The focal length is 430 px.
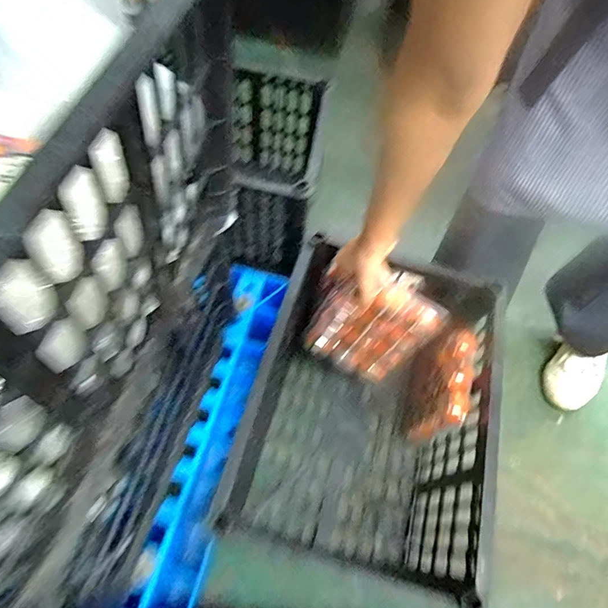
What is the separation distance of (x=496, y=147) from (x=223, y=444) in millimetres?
623

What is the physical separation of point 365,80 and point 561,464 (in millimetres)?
1266

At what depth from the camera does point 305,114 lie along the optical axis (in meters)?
1.005

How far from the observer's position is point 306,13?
1326 millimetres

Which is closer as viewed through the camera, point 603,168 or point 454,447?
point 603,168

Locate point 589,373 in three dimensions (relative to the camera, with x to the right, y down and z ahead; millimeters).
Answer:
(596, 145, 896)

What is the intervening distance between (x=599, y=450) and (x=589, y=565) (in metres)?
0.230

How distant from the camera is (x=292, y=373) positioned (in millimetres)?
901

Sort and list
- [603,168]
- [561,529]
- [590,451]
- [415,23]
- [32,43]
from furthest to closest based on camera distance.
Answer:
[590,451] > [561,529] > [603,168] > [32,43] > [415,23]

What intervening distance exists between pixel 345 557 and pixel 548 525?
1.280 ft

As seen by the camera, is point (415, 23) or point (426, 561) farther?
point (426, 561)

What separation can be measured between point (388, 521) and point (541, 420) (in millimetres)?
395

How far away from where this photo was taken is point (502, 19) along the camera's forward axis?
286 mm

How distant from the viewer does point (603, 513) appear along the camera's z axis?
0.827m

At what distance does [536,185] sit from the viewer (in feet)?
1.883

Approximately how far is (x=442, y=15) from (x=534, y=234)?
483mm

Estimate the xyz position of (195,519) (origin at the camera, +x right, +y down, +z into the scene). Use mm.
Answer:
(-170, 339, 676)

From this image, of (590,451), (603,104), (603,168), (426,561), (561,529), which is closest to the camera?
(603,104)

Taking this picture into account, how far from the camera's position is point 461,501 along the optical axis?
60.8 cm

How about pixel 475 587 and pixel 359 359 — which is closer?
pixel 475 587

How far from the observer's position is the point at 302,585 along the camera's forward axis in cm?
73.0

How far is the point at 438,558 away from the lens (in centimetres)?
62.3

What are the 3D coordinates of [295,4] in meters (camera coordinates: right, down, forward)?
(-0.026, -0.902, 1.298)
